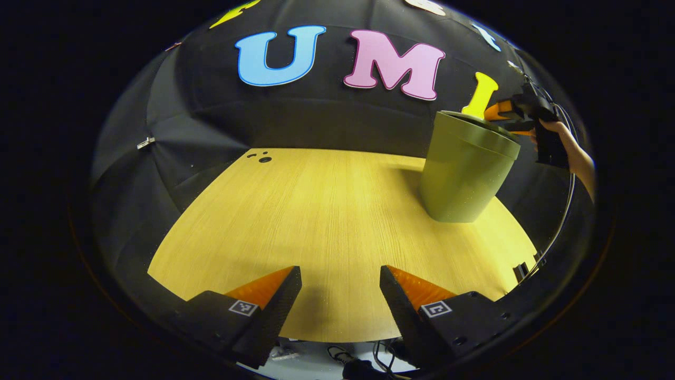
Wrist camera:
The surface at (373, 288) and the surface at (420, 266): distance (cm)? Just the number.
11.1
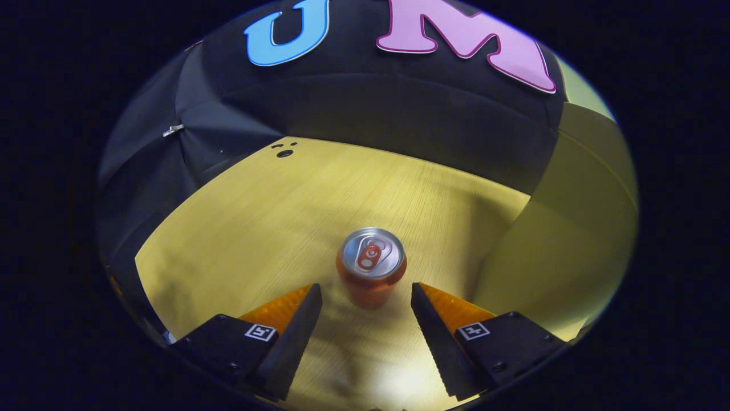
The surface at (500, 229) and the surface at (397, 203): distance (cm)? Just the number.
22.1
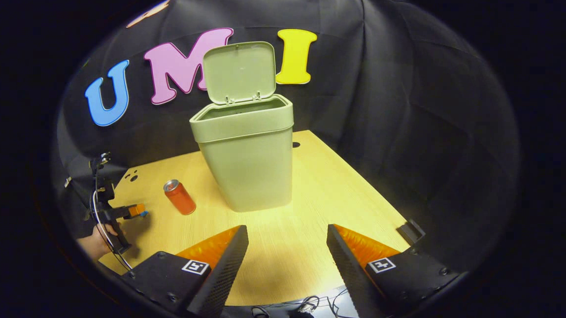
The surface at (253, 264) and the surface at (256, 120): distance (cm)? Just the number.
33.1
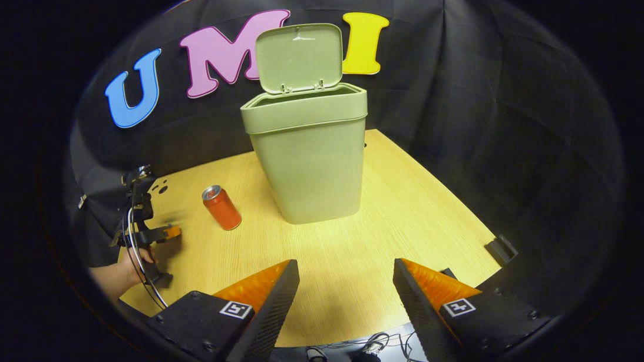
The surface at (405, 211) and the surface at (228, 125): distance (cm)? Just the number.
65.2
